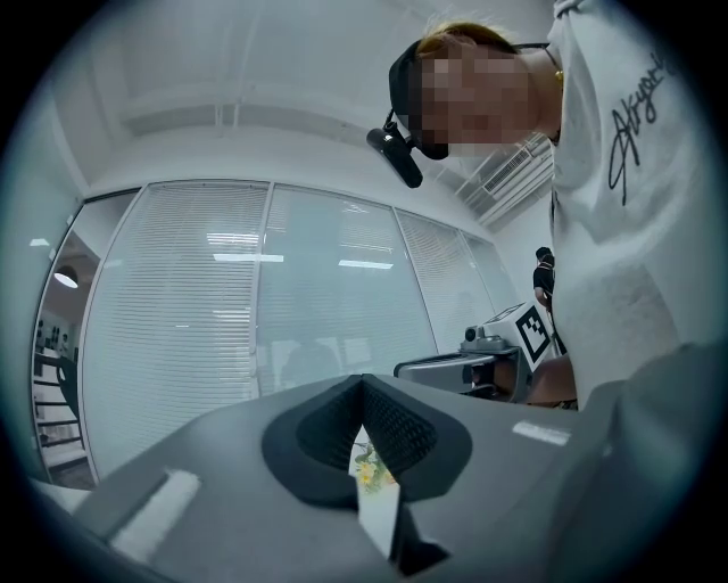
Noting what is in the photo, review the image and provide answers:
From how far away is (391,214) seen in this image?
59.89 inches

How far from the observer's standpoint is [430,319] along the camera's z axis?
3.851 feet

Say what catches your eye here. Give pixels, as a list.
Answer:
- flowers (367,465)

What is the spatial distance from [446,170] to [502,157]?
1.047 m

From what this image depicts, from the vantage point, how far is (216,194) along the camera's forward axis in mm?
886

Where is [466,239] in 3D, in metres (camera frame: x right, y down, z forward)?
(1.373, -0.678, 2.040)

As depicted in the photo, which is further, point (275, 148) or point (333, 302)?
point (275, 148)

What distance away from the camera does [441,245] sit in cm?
167.0

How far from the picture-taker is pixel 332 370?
78.7 centimetres

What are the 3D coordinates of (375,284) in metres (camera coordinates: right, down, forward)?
(0.078, -0.041, 1.106)

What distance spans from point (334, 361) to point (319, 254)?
62.8 cm

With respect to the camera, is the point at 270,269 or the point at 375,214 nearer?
the point at 270,269

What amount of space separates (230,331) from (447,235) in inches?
84.07

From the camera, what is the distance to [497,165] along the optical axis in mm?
2112

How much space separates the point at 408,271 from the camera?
1.282 meters

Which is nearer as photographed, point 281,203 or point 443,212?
point 281,203

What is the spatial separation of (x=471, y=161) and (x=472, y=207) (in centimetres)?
90.7

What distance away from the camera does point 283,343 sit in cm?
74.7
